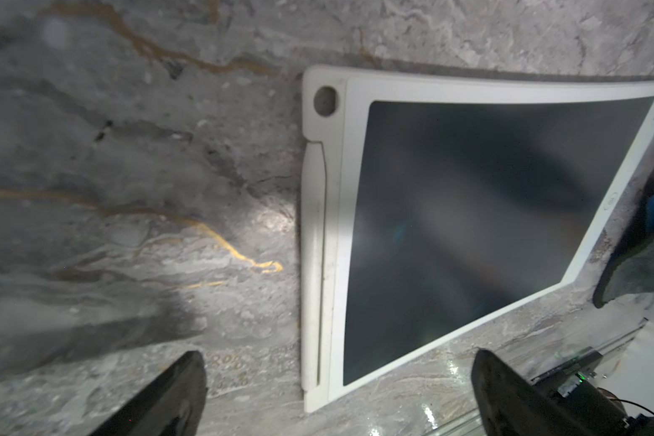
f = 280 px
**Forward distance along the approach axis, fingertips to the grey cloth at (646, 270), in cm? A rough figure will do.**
17

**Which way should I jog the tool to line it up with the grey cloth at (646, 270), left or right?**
right

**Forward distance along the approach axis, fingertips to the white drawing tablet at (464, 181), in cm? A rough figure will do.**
6

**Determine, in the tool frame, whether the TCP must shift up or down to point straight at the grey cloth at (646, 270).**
down

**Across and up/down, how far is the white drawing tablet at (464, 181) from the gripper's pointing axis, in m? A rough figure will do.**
right 0.06, up 0.04

